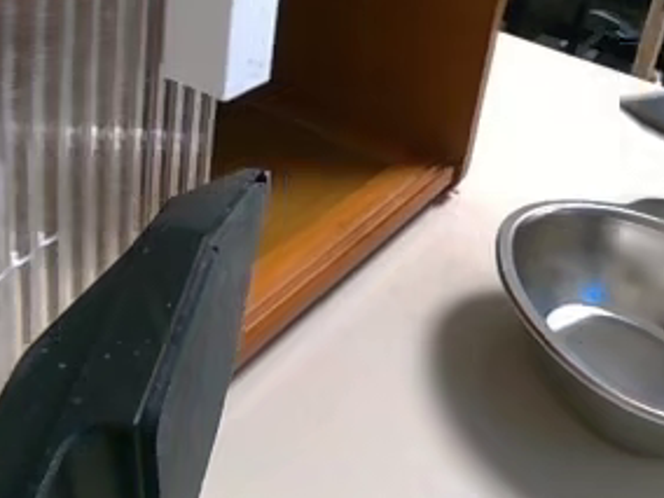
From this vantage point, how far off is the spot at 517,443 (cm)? 34.3 centimetres
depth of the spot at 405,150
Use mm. 481 millimetres
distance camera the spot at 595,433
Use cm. 34.8 centimetres
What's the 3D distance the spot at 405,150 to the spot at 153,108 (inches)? 10.4 inches
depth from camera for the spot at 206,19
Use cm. 21.4 centimetres
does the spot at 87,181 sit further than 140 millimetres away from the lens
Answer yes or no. Yes
